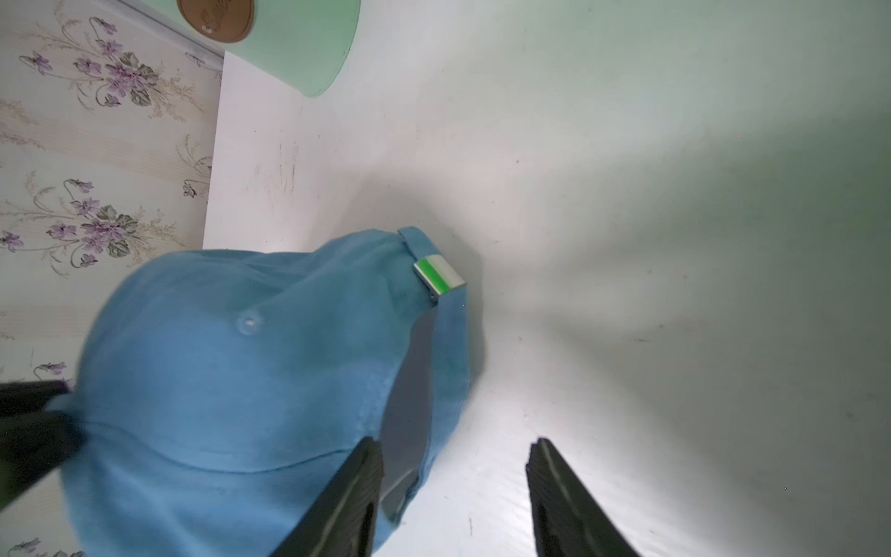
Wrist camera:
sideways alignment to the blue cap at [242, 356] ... 6.6 centimetres to the left
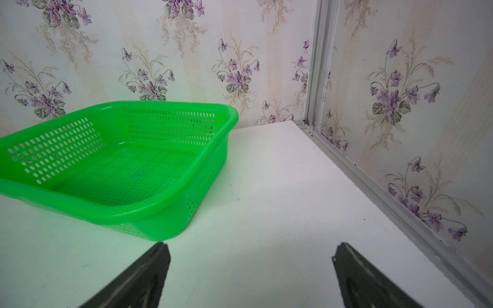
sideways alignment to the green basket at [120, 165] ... 27.7 centimetres to the left
